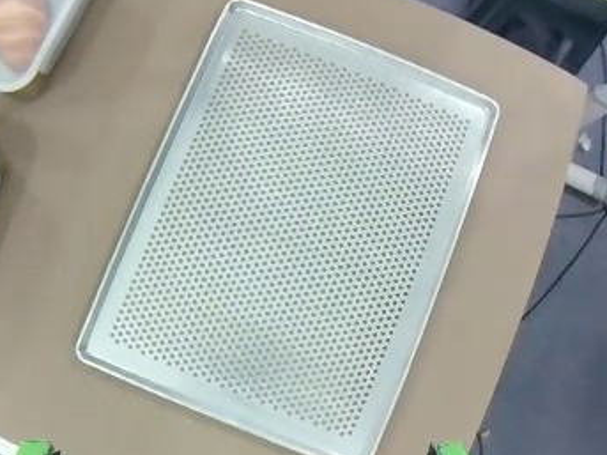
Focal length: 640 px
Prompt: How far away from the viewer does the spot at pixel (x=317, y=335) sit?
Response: 61.4 cm.

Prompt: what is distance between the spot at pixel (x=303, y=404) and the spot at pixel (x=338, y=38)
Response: 37.5 cm.

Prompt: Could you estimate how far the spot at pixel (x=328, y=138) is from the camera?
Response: 64.5 cm.

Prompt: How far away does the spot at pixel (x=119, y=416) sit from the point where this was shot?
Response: 58.6 cm.

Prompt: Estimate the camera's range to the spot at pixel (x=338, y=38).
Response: 65.6 cm.

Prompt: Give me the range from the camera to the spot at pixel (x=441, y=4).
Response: 170.1 cm.

